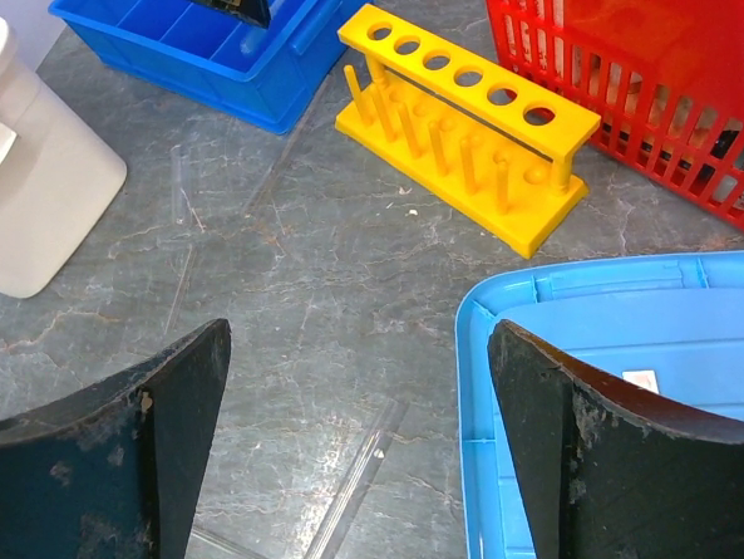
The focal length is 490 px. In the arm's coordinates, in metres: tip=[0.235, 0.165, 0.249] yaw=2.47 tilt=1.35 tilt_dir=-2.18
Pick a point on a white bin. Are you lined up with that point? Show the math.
White bin: at (44, 177)
Where the gripper would land if lowered vertically: (452, 434)
Error right in the image ~ -0.350 m
Error up in the image ~ 0.236 m
Image right, in the arm's axes = (cos(yaw), sin(yaw)) = (cos(2.47), sin(2.47)) = (-0.783, 0.622)
Image up, in the arm's axes = (-sin(yaw), cos(yaw)) = (-0.622, -0.783)
Move = error right * image right + error up * image up = -0.350 * (-0.783, 0.622) + 0.236 * (-0.622, -0.783) = (0.127, -0.402) m
Goal = tip + move = (0.235, 0.165) + (0.127, -0.402) = (0.362, -0.237) m
Distance to move = sqrt(0.127**2 + (-0.402)**2) = 0.422 m
Lined up (within 0.02 m)? 0.422 >= 0.02, so no
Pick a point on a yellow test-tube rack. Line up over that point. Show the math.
Yellow test-tube rack: at (489, 140)
Where the gripper would land if lowered vertically: (452, 434)
Error right in the image ~ 0.057 m
Error up in the image ~ 0.240 m
Image right, in the arm's axes = (cos(yaw), sin(yaw)) = (cos(2.47), sin(2.47)) = (-0.783, 0.622)
Image up, in the arm's axes = (-sin(yaw), cos(yaw)) = (-0.622, -0.783)
Move = error right * image right + error up * image up = 0.057 * (-0.783, 0.622) + 0.240 * (-0.622, -0.783) = (-0.194, -0.152) m
Goal = tip + move = (0.235, 0.165) + (-0.194, -0.152) = (0.041, 0.013) m
Distance to move = sqrt((-0.194)**2 + (-0.152)**2) = 0.246 m
Already lined up (within 0.02 m)? 0.246 >= 0.02, so no
